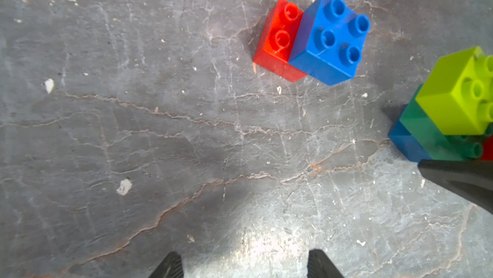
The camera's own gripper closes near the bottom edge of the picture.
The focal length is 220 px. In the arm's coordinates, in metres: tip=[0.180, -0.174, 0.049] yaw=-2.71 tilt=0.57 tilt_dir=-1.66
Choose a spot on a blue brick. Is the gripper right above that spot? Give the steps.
Blue brick: at (326, 53)
Spot straight below the gripper: (223, 230)
Offset right in the image ~ 0.046 m
Offset up in the image ~ 0.092 m
Image right, in the arm's axes = (cos(yaw), sin(yaw)) = (cos(-2.71), sin(-2.71)) = (-0.908, -0.418)
Image up, in the arm's axes = (-sin(yaw), cos(yaw)) = (0.418, -0.908)
Move = offset right * image right + offset up * image up = 0.046 * (-0.908, -0.418) + 0.092 * (0.418, -0.908) = (-0.003, -0.103) m
Target = tip + move = (0.180, -0.174) + (-0.003, -0.103) = (0.177, -0.277) m
Length of the move = sqrt((-0.003)**2 + (-0.103)**2) = 0.103 m
Lined up (within 0.02 m)? 0.103 >= 0.02, so no
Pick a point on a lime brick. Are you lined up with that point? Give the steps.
Lime brick: at (463, 91)
Spot straight below the gripper: (223, 230)
Offset right in the image ~ 0.111 m
Offset up in the image ~ 0.073 m
Image right, in the arm's axes = (cos(yaw), sin(yaw)) = (cos(-2.71), sin(-2.71)) = (-0.908, -0.418)
Image up, in the arm's axes = (-sin(yaw), cos(yaw)) = (0.418, -0.908)
Move = offset right * image right + offset up * image up = 0.111 * (-0.908, -0.418) + 0.073 * (0.418, -0.908) = (-0.070, -0.113) m
Target = tip + move = (0.180, -0.174) + (-0.070, -0.113) = (0.110, -0.287) m
Length of the move = sqrt((-0.070)**2 + (-0.113)**2) = 0.133 m
Lined up (within 0.02 m)? 0.133 >= 0.02, so no
